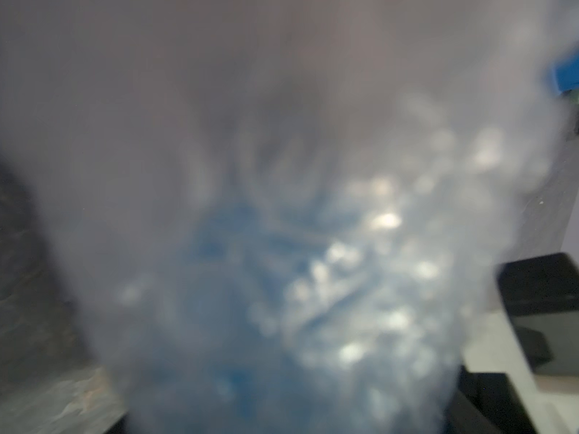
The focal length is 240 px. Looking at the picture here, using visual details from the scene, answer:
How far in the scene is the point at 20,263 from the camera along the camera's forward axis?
0.078 metres

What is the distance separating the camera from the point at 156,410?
106 mm

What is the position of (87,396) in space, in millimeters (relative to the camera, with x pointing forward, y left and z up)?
(96, 78, -65)

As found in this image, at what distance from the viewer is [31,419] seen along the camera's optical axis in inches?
3.51

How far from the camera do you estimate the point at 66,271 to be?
0.084 m

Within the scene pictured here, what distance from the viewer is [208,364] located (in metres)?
0.080

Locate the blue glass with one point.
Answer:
(229, 241)

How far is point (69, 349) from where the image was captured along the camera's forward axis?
9.0cm

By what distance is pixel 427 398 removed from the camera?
6.4cm

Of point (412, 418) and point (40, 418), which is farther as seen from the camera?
point (40, 418)

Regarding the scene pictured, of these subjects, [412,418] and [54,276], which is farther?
[54,276]

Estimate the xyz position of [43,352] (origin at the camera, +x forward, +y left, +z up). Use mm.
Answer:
(86, 85, -44)

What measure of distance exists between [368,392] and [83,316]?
0.115 meters

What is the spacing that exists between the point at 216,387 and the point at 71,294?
0.059m

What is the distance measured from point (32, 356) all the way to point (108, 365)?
0.023 metres

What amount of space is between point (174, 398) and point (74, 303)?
5.7 cm

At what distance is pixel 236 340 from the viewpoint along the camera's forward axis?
0.390ft
